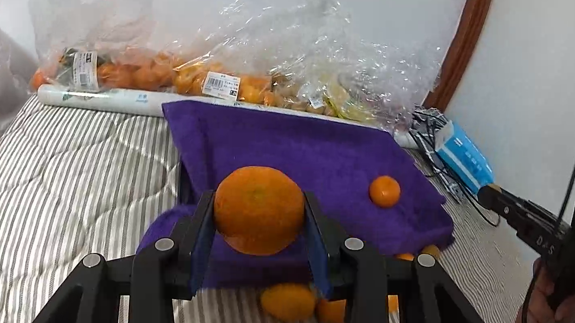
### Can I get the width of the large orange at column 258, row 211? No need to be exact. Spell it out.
four centimetres

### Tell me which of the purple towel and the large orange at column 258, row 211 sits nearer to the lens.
the large orange

